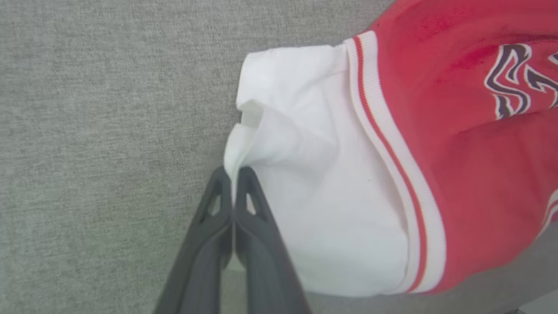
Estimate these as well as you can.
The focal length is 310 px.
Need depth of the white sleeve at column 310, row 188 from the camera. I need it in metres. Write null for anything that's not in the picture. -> 0.138 m
